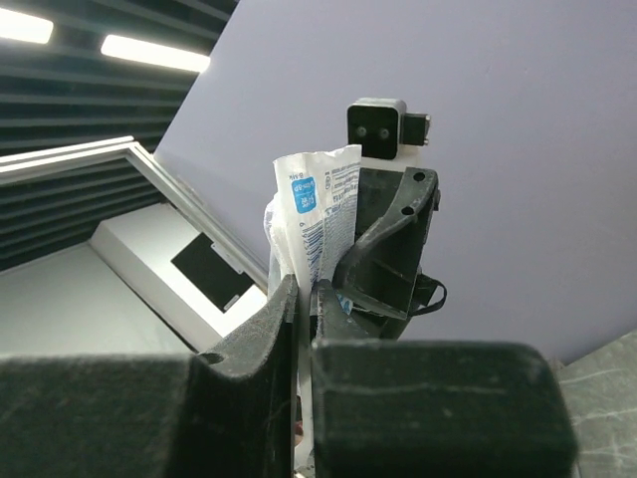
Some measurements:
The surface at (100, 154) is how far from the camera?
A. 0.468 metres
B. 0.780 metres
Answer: B
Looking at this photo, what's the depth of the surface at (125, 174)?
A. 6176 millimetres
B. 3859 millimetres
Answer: B
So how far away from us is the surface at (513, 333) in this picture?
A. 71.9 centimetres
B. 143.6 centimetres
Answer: A
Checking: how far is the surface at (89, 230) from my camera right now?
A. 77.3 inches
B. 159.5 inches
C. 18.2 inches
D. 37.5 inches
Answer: B
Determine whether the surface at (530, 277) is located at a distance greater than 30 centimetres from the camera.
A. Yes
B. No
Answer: A
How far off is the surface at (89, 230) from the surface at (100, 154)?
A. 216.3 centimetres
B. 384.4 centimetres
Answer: B
